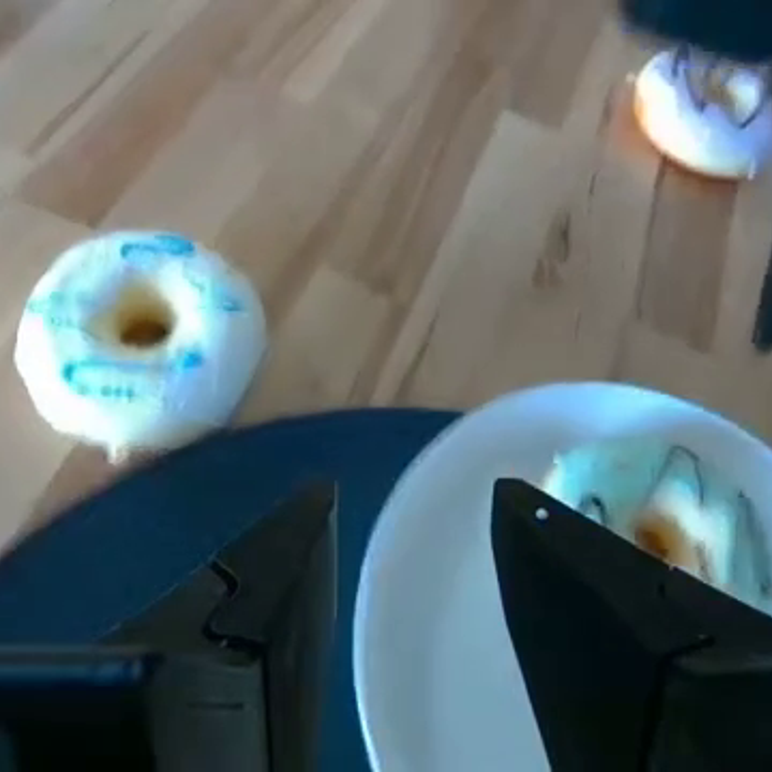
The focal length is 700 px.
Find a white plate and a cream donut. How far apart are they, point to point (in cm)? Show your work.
White plate: at (438, 678), depth: about 22.4 cm
Cream donut: at (138, 352), depth: about 23.8 cm
Offset across the image: about 14.7 cm
Depth offset = 23.8 - 22.4 = 1.4 cm
Total distance = sqrt(offset across the image^2 + depth offset^2) = sqrt(14.7^2 + 1.4^2) = 14.8 cm
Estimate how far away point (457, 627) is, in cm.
23.3
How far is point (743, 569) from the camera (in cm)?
23.3
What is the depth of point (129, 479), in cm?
24.1
